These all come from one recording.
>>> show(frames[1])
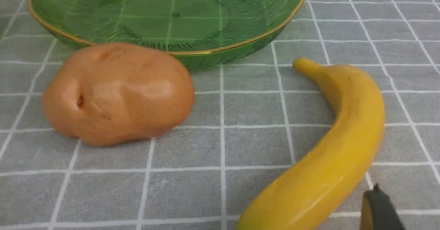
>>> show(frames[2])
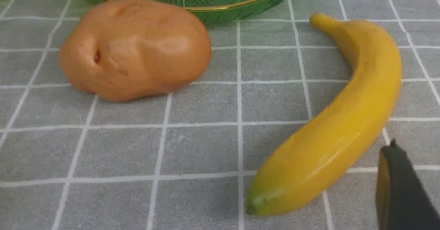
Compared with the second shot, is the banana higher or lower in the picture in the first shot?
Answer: lower
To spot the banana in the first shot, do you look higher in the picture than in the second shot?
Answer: no
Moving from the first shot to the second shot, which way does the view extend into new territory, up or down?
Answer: down
